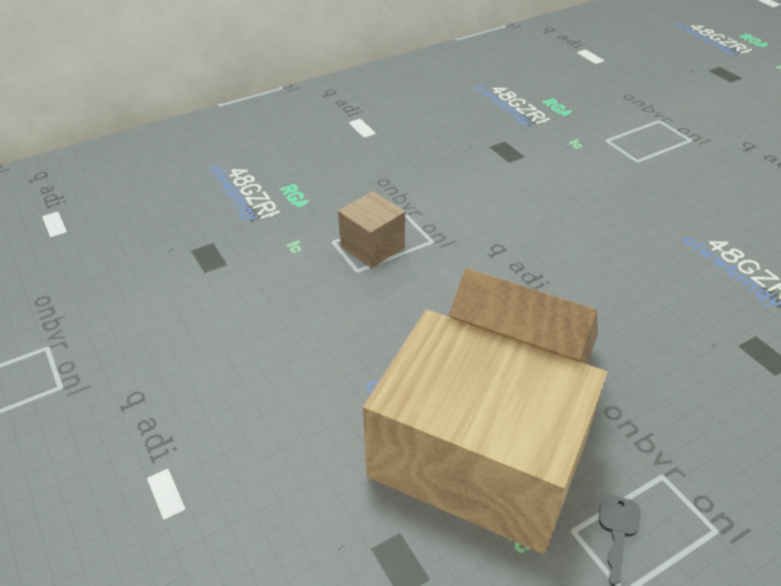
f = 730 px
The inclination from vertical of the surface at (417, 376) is 90 degrees.
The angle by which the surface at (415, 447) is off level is 90 degrees.
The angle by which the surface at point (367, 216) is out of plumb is 90 degrees.
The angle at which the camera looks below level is 44 degrees.
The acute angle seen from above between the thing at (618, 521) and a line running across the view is 72 degrees.
